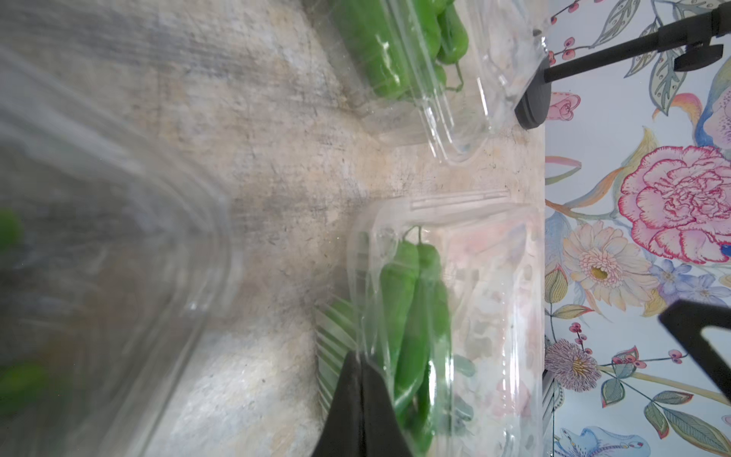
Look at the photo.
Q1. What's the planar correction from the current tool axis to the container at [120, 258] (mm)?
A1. left by 79, up by 41

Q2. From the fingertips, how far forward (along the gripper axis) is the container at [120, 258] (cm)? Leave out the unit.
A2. 0.8

